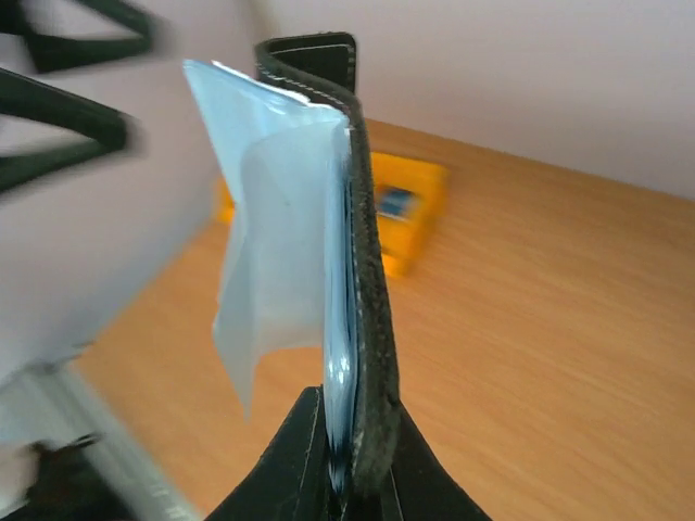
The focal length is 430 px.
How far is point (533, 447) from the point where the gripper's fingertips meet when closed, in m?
0.458

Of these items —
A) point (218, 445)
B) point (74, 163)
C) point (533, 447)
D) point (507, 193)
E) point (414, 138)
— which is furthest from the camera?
point (414, 138)

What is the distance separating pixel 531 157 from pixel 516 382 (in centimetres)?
37.4

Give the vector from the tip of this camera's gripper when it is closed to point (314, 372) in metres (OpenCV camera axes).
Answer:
(-0.041, 0.123, 0.485)

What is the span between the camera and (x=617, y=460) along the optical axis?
1.437 ft

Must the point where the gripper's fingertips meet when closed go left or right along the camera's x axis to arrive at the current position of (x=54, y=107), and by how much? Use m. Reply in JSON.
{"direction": "left", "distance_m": 0.099}

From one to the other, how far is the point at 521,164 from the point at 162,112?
0.633 m

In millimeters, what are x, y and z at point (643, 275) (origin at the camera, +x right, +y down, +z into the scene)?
(383, 23, 542)

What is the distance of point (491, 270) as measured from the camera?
0.601 metres

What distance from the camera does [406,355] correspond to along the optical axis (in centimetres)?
56.2

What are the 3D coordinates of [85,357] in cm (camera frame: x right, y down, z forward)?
(-42.8, 16.6, 69.8)

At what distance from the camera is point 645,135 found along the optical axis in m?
0.554

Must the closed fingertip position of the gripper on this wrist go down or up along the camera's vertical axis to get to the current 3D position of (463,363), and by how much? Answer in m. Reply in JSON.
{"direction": "down", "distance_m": 0.099}

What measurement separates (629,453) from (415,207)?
0.401m

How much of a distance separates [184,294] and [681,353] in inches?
27.57

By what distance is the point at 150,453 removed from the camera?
573 mm

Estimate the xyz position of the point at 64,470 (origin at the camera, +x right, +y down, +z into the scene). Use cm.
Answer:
(-37.7, 28.7, 56.8)

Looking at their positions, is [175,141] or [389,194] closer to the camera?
[389,194]

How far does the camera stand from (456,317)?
0.574m

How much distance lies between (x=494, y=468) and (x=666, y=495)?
158 mm

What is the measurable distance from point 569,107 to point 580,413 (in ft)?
1.312

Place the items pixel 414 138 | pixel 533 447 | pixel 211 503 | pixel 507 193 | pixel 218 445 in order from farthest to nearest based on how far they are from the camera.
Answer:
pixel 414 138 > pixel 507 193 > pixel 218 445 > pixel 211 503 > pixel 533 447

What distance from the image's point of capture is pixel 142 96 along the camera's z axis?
72.8 cm

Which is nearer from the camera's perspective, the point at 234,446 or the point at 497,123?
the point at 234,446

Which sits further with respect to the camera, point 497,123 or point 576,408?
point 497,123

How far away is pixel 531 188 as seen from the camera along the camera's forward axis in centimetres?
66.5

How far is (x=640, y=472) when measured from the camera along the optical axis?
427 millimetres
